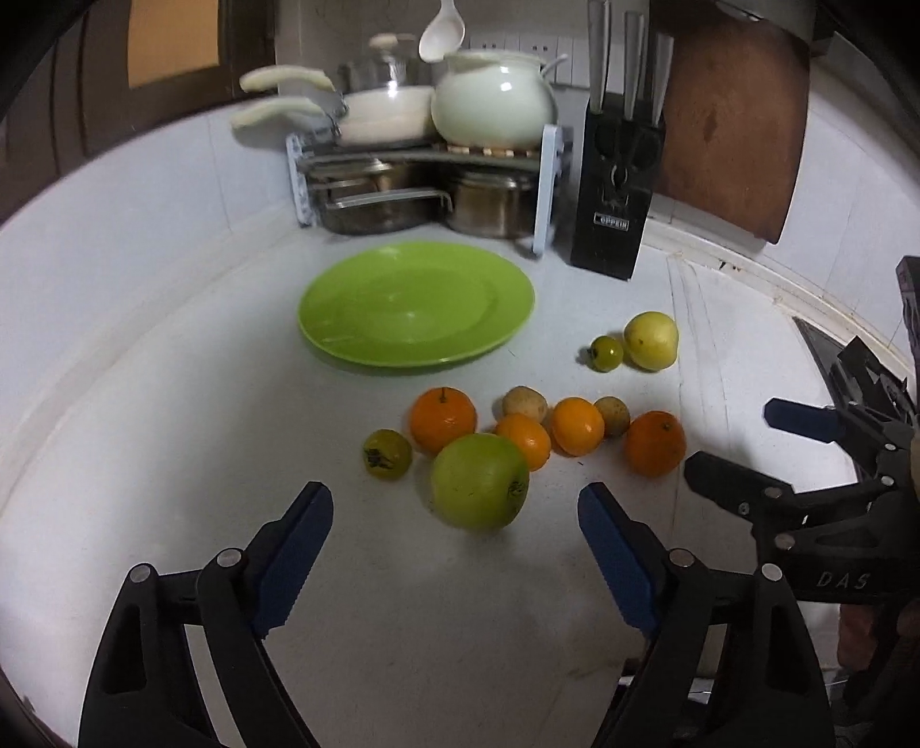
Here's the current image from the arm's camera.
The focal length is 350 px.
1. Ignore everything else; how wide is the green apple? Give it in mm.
around 49 mm
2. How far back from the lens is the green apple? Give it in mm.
around 157 mm
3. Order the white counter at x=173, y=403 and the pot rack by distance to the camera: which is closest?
the white counter
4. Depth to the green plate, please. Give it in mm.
around 320 mm
